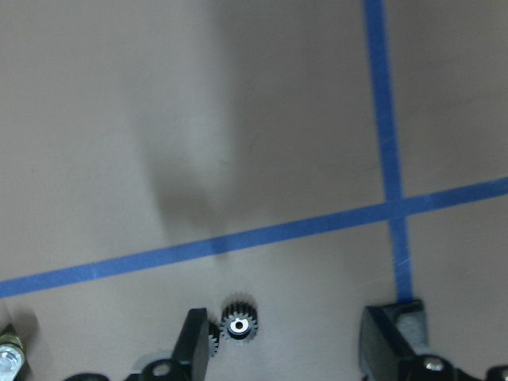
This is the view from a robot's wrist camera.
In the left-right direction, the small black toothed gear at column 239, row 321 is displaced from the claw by 0.022m to the left.
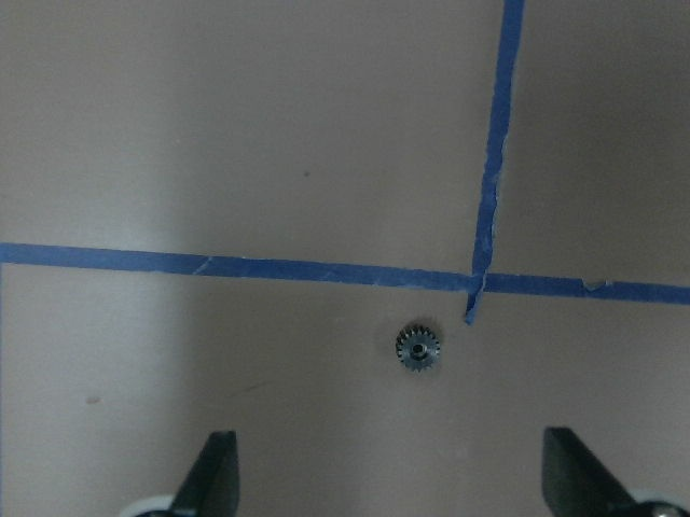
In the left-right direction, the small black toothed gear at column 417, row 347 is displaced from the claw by 0.023m to the right.
